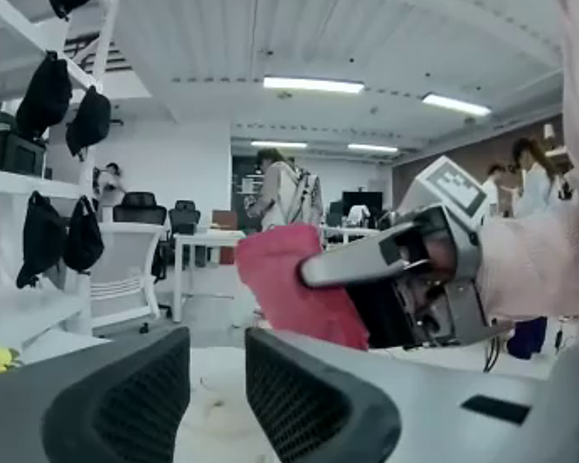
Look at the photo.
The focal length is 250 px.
Compute the depth of point (404, 246) in camera coordinates. I need it in centimetres. Answer in JSON.
Answer: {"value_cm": 20.8}
From where the camera stands, is point (96, 246) or point (212, 423) closer? Answer in JSON.
Answer: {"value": "point (212, 423)"}
which one closer to camera, point (49, 207) or point (157, 115)? Answer in JSON.
Answer: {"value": "point (49, 207)"}
how far away is point (241, 68) from the camera in this shot
I need it in centimetres. Answer in JSON.
Answer: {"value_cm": 302.6}
So how far away from us is point (278, 123) in this picture in centimetres? Answer in JSON.
Answer: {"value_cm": 517.2}
Please determine how far apart point (241, 68) and point (96, 246) are. I need it in centimetres. Answer in JSON.
Answer: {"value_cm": 323.7}
